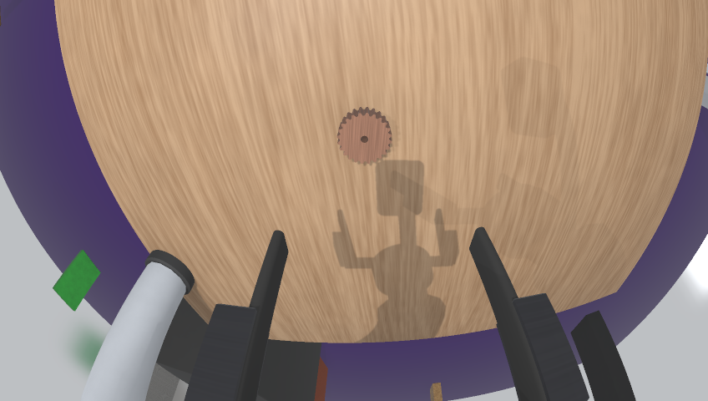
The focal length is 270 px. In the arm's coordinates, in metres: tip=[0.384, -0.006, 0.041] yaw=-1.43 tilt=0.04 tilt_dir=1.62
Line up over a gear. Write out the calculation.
Gear: at (364, 128)
Where the gripper would land: (376, 144)
Error right in the image ≈ -0.009 m
Error up in the image ≈ 0.013 m
Image right, in the arm's axes = (cos(yaw), sin(yaw)) = (cos(-1.43), sin(-1.43)) = (0.140, -0.990)
Image up, in the arm's axes = (-sin(yaw), cos(yaw)) = (0.990, 0.140)
Move = error right × image right + error up × image up = -0.009 × (0.140, -0.990) + 0.013 × (0.990, 0.140) = (0.012, 0.011) m
New position = tip + move = (0.384, -0.006) + (0.012, 0.011) = (0.396, 0.005) m
Distance to move = √(0.012² + 0.011²) = 0.016 m
Lined up before the move (within 0.02 m)? 0.016 < 0.02, so yes
